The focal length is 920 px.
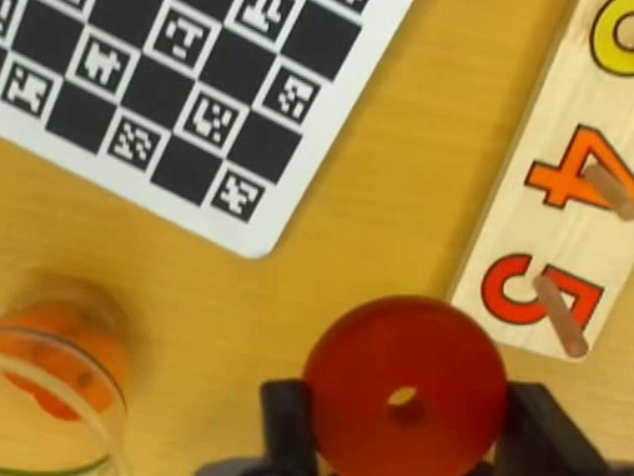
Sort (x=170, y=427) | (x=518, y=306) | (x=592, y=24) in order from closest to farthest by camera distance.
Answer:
(x=592, y=24), (x=518, y=306), (x=170, y=427)

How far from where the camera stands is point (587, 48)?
0.988ft

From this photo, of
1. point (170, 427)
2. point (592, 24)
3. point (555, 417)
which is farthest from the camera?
point (170, 427)

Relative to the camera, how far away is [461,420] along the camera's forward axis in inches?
6.52

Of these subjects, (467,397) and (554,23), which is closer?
(467,397)

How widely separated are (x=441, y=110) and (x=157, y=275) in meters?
0.117

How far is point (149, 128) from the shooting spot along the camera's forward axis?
31.2 cm

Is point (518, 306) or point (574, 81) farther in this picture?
point (518, 306)

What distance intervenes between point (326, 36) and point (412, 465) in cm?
17.0

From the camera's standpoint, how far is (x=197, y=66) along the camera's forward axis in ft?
0.996

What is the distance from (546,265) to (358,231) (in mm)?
66

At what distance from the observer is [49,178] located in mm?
326

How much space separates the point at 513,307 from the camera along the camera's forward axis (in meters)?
0.330

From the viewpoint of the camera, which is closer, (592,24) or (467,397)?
(467,397)

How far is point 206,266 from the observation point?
0.337 meters

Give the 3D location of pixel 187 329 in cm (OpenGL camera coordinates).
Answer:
(-5.0, -3.5, -34.5)

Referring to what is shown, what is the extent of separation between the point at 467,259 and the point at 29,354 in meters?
0.154

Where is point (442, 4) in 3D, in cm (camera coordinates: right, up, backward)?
(4.0, 7.5, -30.8)

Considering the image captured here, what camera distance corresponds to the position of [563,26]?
302 millimetres

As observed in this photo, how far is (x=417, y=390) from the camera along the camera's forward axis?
16.4 cm

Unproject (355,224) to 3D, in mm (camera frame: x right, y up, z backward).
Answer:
(13, 5, -332)

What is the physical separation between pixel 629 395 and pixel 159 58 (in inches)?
8.41

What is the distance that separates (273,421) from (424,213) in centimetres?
19.2
